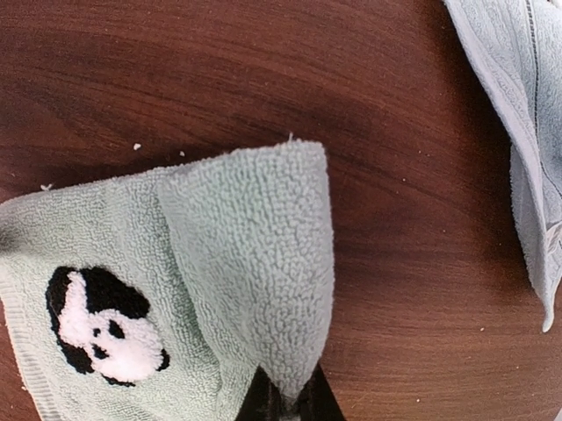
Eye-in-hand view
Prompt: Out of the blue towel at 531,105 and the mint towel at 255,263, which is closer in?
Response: the mint towel

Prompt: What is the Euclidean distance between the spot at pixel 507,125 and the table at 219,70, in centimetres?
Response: about 14.1 centimetres

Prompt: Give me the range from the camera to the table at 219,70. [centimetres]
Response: about 12.0 centimetres

